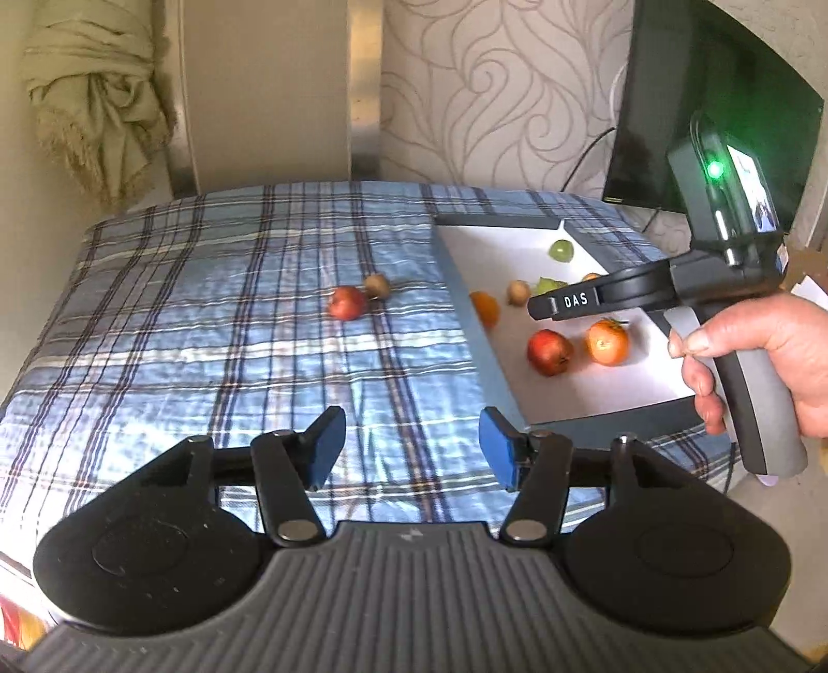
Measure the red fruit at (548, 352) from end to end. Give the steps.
Physical size ≈ 3.2 cm
Edge pixels: (539, 373), (557, 332)
Size in pixels = √((557 - 539)² + (373 - 332)²) = 45 px
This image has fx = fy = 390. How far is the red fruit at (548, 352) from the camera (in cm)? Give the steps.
Distance from the camera = focal length · physical size / size in pixels = 390 · 3.2 / 45 = 27.7 cm
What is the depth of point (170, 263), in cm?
40.7
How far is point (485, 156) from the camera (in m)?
0.698
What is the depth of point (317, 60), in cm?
50.1
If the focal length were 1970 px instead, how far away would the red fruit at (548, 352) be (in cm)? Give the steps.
Distance from the camera = focal length · physical size / size in pixels = 1970 · 3.2 / 45 = 140.1 cm
